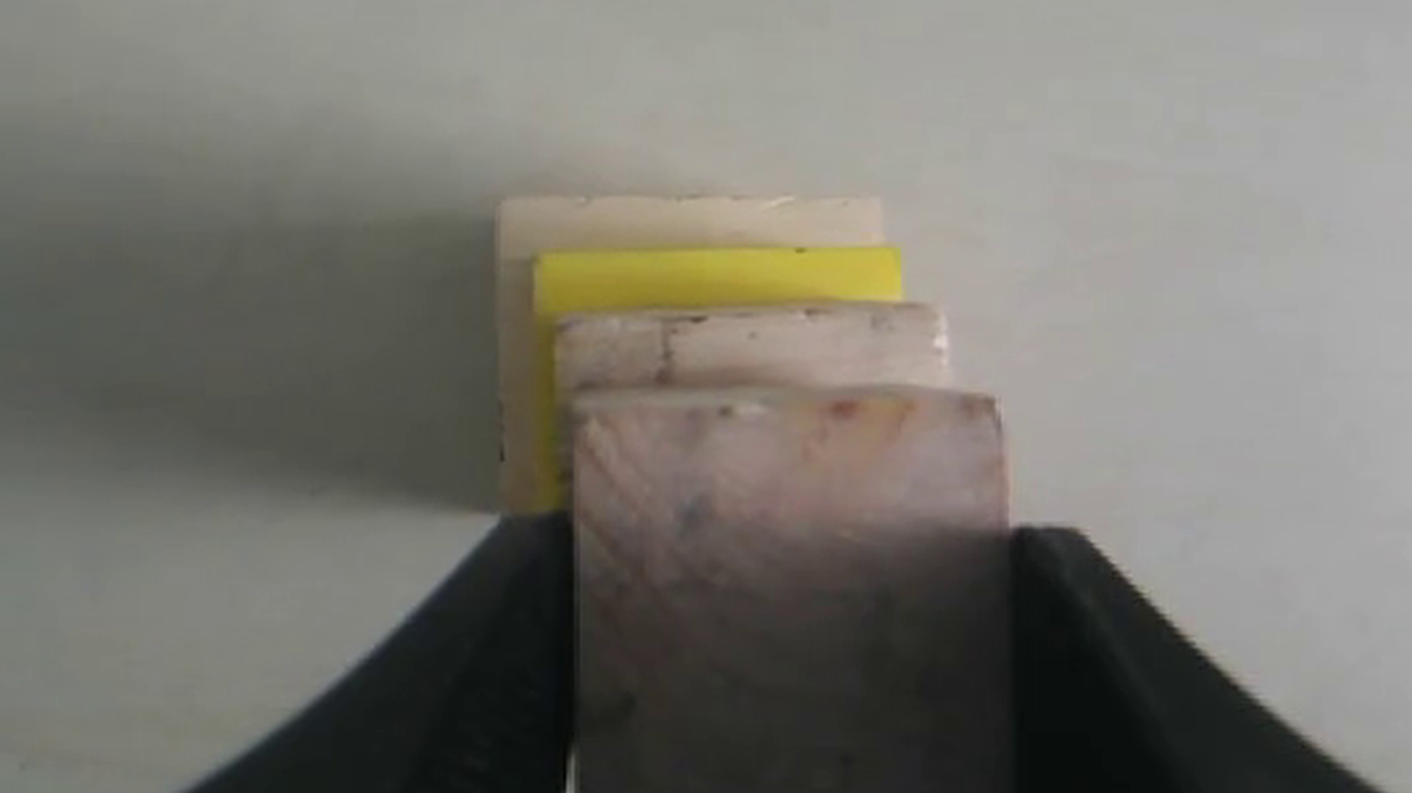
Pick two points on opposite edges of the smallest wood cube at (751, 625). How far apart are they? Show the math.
Actual size ≈ 3.6 cm
Edge pixels: (580, 628), (1007, 622)
Size in the image = √((1007 - 580)² + (628 - 622)²) = 427 px
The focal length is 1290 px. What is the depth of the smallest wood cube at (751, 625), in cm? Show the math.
Depth = focal length · actual size / size in the image = 1290 · 3.6 / 427 = 10.9 cm
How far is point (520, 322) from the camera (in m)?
0.259
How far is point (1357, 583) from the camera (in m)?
0.379
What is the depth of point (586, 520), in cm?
10.7
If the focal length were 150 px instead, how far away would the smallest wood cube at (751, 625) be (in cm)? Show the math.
Depth = focal length · actual size / size in the image = 150 · 3.6 / 427 = 1.3 cm
